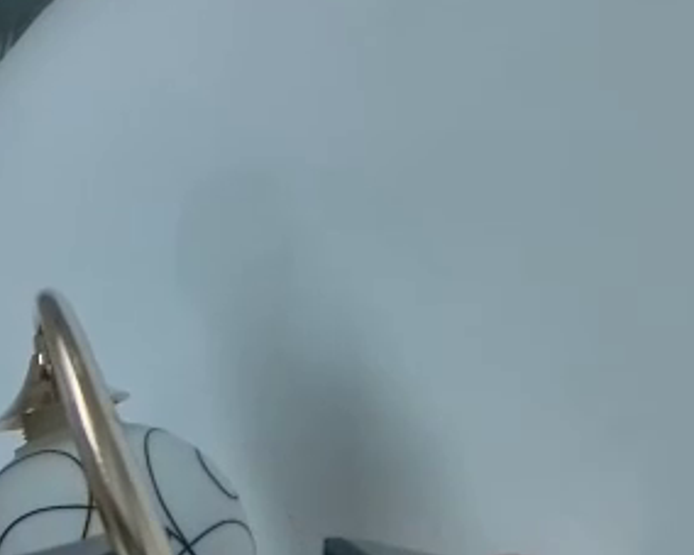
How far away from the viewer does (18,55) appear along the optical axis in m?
1.02

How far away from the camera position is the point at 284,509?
422 mm

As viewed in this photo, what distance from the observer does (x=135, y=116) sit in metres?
0.68

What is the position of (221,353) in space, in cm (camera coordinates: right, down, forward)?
(-17.8, 10.6, 49.9)

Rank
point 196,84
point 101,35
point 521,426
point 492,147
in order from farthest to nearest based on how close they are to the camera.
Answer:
point 101,35
point 196,84
point 492,147
point 521,426

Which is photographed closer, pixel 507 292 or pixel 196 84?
pixel 507 292

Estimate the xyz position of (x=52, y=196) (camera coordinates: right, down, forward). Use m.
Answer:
(-0.666, -0.224, 0.696)

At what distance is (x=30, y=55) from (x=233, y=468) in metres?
1.56

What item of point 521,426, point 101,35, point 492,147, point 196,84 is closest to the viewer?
point 521,426

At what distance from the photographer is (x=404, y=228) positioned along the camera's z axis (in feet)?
1.61

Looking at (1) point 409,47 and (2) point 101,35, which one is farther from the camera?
(2) point 101,35

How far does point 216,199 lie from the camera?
1.859 feet

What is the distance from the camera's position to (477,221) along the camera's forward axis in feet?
1.56

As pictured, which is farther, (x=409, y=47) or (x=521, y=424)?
(x=409, y=47)

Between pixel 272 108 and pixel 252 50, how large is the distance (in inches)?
6.27

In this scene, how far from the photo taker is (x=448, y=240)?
0.47 meters

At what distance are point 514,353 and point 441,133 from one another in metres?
0.30

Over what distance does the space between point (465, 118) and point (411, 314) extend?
279 mm

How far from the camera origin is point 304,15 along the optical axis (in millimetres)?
628

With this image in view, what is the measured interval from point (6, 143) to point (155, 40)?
647mm

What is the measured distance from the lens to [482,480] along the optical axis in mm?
393

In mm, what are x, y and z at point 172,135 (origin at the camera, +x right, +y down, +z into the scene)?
(-307, -275, 629)

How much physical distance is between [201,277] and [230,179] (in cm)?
16.4
